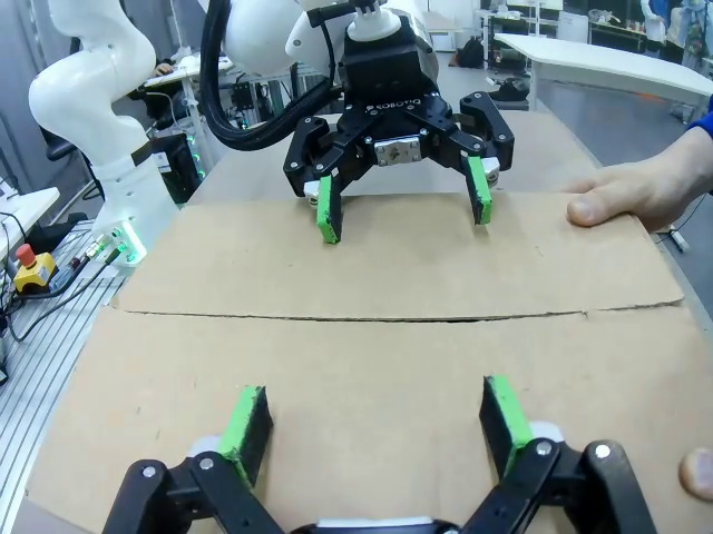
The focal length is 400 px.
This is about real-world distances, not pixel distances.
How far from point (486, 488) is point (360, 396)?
64 millimetres

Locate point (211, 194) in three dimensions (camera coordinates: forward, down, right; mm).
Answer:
(548, -121, -212)

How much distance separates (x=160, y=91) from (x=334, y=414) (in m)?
2.542

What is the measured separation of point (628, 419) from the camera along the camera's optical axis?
0.128 meters

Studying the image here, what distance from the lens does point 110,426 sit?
163 millimetres

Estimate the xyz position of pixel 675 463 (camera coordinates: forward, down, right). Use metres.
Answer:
(0.109, 0.072, 0.123)

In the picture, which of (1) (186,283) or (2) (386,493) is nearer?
(2) (386,493)

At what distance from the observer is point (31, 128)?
6.629 feet

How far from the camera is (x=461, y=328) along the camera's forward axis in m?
0.191

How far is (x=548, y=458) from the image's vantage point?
86 mm

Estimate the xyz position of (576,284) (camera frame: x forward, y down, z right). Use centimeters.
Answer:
(20.3, 0.3, 12.2)

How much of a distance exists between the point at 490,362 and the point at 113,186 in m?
0.647

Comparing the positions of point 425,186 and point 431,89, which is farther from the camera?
point 425,186

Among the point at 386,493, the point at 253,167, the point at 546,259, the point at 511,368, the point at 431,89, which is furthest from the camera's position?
the point at 253,167

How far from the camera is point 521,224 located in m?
0.246

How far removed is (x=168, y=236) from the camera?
27.8 cm

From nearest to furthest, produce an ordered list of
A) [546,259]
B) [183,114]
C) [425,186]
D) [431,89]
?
1. [546,259]
2. [431,89]
3. [425,186]
4. [183,114]

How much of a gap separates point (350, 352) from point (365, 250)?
7.4 cm

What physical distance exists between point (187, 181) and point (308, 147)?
191.4cm

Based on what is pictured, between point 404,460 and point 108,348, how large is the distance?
17.5cm

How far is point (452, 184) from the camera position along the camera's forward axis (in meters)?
0.493

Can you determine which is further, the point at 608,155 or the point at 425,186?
the point at 608,155

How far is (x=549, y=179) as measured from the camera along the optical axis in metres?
0.485
